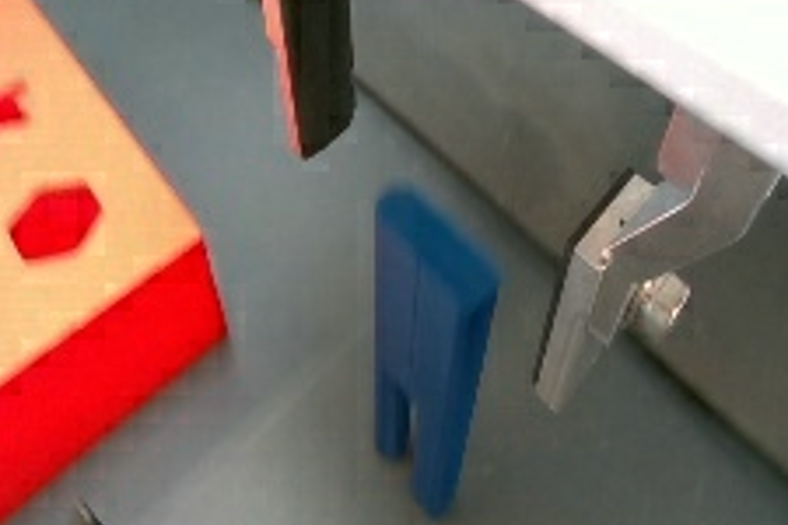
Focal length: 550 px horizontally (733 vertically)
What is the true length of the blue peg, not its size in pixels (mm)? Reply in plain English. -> About 100mm, I think.
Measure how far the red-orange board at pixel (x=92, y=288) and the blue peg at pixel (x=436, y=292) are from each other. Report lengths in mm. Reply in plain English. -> It comes to 136mm.
